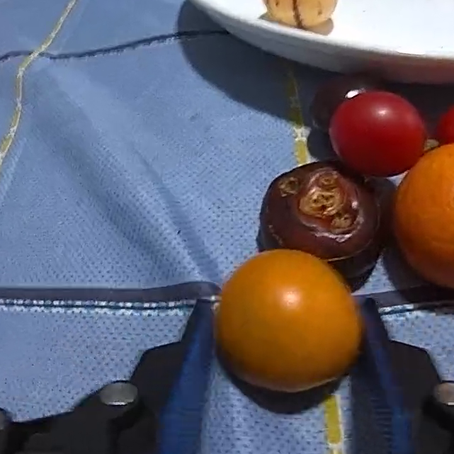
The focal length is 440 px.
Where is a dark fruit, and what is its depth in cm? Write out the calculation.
Pixel: (319, 209)
Edge pixels: (265, 192), (380, 235)
Apparent size = sqrt((380 - 265)^2 + (235 - 192)^2) = 123 px
Real size: about 3.9 cm
Depth = focal length * real size / apparent size = 440 * 3.9 / 123 = 14.0 cm
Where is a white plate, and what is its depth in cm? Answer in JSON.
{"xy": [405, 20], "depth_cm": 22.4}
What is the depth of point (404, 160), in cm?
13.2
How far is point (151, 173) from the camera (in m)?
0.17
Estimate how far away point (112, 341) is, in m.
0.13
